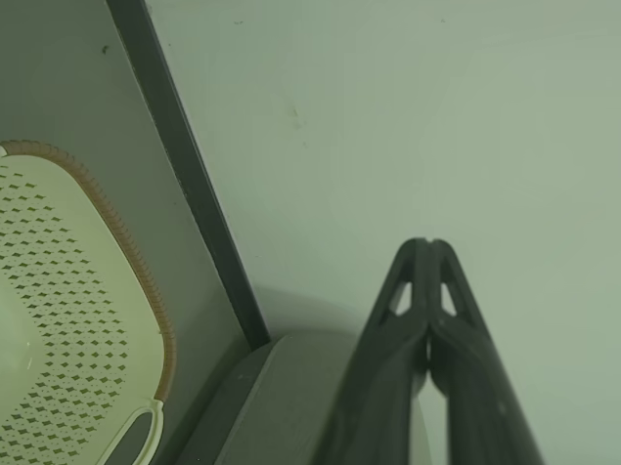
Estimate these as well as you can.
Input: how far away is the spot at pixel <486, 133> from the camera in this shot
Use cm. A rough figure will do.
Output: 57 cm.
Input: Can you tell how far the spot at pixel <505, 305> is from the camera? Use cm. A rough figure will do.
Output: 65 cm.
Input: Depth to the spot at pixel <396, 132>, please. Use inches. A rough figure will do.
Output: 25 in.
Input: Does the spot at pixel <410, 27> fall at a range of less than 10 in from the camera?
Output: No.
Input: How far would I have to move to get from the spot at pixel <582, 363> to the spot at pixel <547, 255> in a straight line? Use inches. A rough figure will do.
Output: 8 in.
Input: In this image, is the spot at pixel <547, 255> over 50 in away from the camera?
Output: No.
